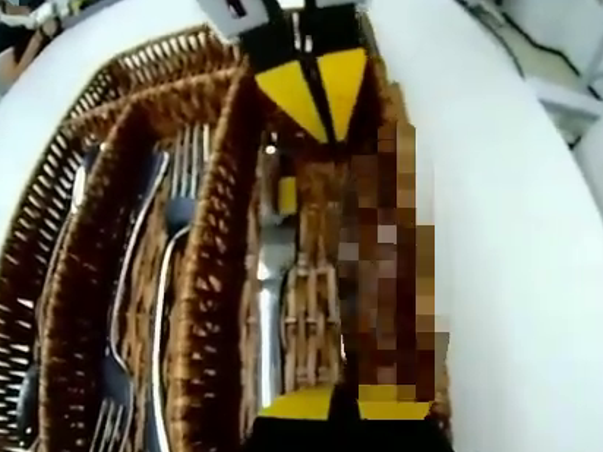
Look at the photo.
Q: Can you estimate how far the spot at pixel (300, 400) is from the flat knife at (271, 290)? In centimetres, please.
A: 6.3 cm.
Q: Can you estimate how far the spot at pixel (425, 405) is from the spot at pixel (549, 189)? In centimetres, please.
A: 17.3 cm.
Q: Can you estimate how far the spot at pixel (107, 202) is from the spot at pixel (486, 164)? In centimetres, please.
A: 23.5 cm.
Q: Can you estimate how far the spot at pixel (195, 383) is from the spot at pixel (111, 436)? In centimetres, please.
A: 8.2 cm.
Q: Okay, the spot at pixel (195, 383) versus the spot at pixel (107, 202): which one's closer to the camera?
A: The spot at pixel (195, 383).
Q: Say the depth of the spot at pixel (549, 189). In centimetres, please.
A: 15.7 cm.
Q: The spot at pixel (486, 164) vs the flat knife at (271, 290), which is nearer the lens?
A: The flat knife at (271, 290).
